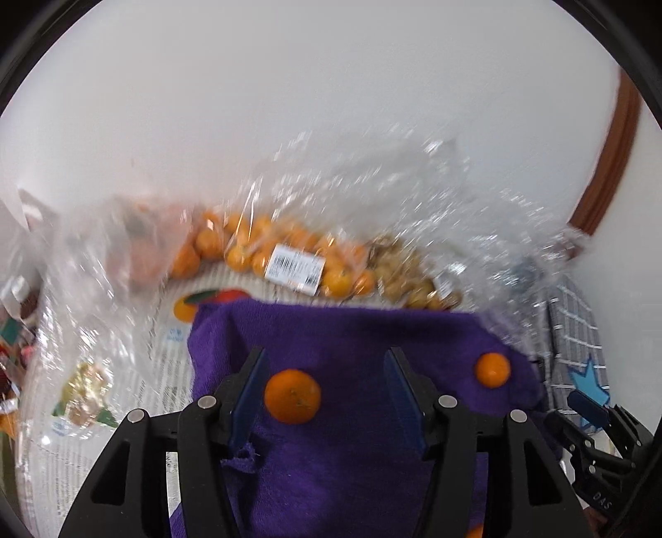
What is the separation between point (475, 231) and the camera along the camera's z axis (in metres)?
0.262

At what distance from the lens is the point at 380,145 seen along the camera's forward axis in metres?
0.254

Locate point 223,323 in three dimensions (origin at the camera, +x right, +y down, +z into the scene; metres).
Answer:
(-0.081, 0.028, 0.187)

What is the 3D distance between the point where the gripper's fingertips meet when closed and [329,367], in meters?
0.093

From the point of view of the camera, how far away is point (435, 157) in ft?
0.911

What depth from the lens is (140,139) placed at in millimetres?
221

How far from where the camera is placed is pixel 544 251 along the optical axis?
0.179 metres

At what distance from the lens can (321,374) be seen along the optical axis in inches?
8.29

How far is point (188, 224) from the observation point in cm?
23.8

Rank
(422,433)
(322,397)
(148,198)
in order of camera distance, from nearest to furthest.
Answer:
(422,433)
(322,397)
(148,198)

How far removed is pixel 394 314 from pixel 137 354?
0.247m

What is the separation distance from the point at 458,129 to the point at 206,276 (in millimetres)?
380

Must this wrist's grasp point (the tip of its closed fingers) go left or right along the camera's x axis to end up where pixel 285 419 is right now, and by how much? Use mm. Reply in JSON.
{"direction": "left", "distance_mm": 29}

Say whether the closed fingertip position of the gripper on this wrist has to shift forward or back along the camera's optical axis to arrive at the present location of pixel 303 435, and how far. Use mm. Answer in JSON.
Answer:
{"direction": "forward", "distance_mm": 40}

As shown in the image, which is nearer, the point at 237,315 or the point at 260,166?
the point at 237,315

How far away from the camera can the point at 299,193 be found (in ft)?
0.874

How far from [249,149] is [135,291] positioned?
208 millimetres

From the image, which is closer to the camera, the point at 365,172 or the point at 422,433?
the point at 422,433

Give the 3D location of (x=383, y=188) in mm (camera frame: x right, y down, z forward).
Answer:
(67, -117, 279)

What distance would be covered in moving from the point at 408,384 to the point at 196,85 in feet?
1.117

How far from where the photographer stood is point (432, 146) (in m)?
0.280

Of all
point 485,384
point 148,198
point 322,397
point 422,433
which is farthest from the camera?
point 148,198

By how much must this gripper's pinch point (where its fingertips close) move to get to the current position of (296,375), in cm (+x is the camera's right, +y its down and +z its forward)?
(-2.1, 2.8, 4.4)

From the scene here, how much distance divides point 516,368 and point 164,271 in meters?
0.400

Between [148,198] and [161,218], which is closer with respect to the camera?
[161,218]

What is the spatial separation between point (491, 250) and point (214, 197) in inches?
13.88

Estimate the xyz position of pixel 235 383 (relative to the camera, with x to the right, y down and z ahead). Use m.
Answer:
(-0.034, 0.036, 0.085)
